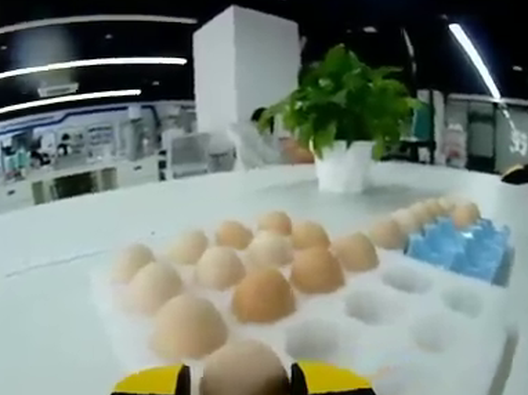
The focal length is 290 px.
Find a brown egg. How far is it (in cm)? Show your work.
Pixel: (263, 299)
Edges: (232, 295), (293, 295)
Size in pixels = 293 - 232 = 61 px
Actual size ~ 3.8 cm
Distance from the camera = focal length * actual size / size in pixels = 290 * 3.8 / 61 = 18.1 cm
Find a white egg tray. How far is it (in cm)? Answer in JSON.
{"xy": [416, 326], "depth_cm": 14.5}
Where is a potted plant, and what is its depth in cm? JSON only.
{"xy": [350, 111], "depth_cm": 54.4}
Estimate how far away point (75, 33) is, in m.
2.873
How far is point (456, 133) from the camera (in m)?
4.329
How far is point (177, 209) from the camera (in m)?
0.609
